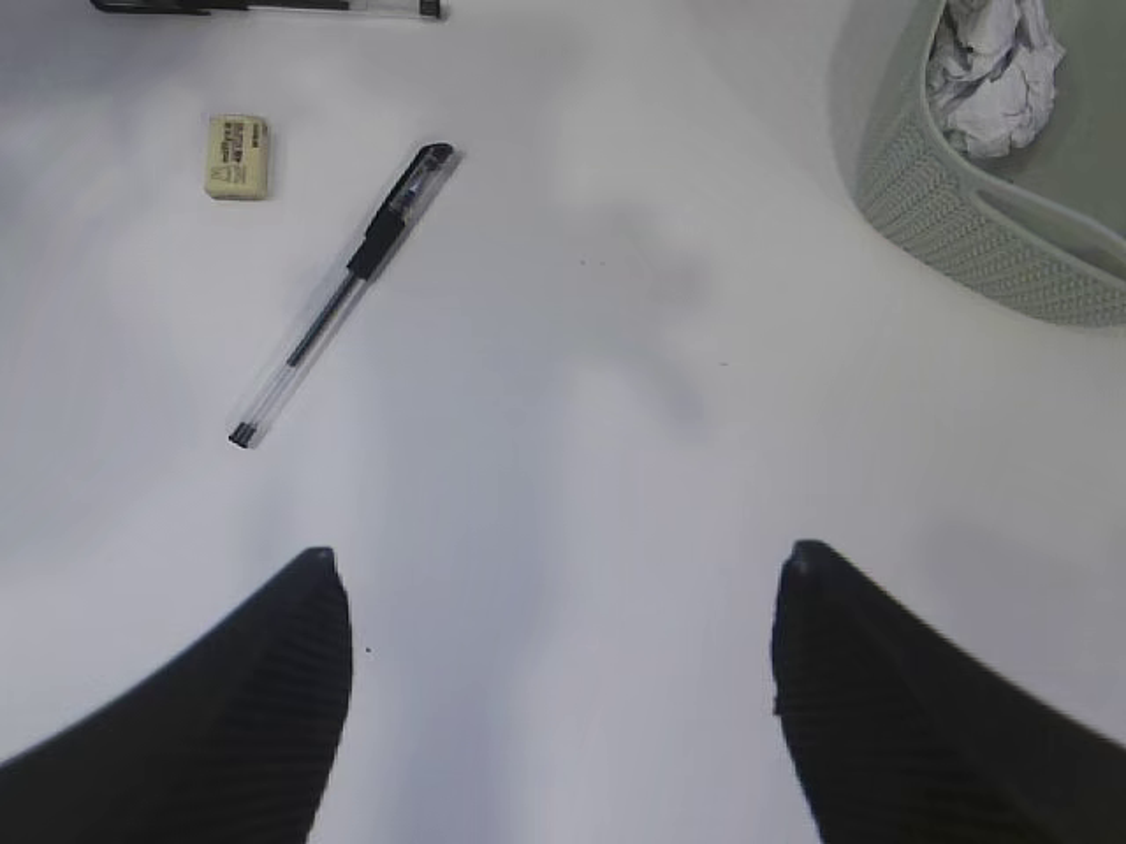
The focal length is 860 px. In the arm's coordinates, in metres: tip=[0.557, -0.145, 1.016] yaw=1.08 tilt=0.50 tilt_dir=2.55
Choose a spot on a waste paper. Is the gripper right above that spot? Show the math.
Waste paper: pixel (996, 48)
Where the gripper would land: (515, 493)
Offset right in the picture ≈ 0.187 m
Offset up in the picture ≈ 0.172 m
Picture right, in the arm's axes = (cos(yaw), sin(yaw)) = (cos(1.08), sin(1.08)) = (0.471, 0.882)
Picture up, in the arm's axes = (-sin(yaw), cos(yaw)) = (-0.882, 0.471)
Move = offset right * picture right + offset up * picture up = 0.187 * (0.471, 0.882) + 0.172 * (-0.882, 0.471) = (-0.064, 0.246) m
Goal = tip + move = (0.557, -0.145) + (-0.064, 0.246) = (0.493, 0.101) m
Distance to move = sqrt((-0.064)^2 + 0.246^2) = 0.254 m
Lined up (within 0.02 m)? 0.254 >= 0.02, so no
